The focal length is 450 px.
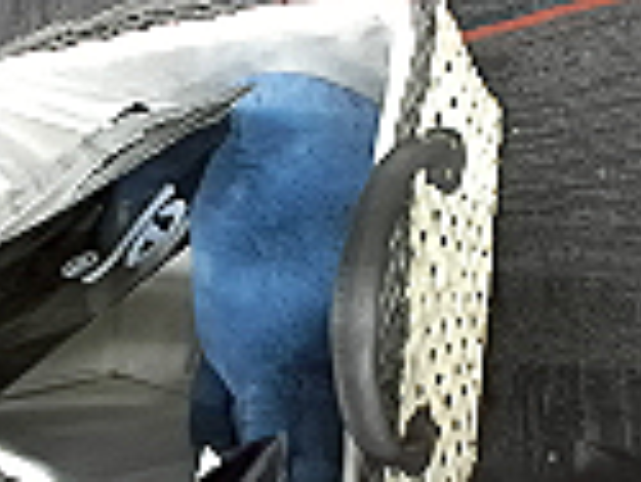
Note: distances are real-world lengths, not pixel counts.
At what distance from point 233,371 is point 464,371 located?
142 mm

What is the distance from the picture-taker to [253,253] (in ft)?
0.848

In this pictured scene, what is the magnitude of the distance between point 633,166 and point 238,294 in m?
0.268

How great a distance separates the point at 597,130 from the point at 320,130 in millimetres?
195

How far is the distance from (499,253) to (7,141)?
16.03 inches

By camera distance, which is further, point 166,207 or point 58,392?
point 58,392

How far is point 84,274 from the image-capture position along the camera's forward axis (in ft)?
0.804

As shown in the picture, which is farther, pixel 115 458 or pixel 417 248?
pixel 115 458

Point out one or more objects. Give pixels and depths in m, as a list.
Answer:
- basket (453, 258): 0.248 m

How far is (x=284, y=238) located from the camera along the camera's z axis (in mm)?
252

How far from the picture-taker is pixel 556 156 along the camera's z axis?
307 mm

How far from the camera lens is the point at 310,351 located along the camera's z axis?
9.67 inches

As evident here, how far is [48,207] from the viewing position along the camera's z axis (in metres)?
0.204

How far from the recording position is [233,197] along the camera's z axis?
0.257 m

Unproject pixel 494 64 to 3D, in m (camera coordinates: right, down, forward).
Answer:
(0.136, -0.137, 0.339)

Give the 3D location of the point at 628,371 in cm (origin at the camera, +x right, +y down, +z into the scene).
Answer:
(19.5, 8.3, 26.9)

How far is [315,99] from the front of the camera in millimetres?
271
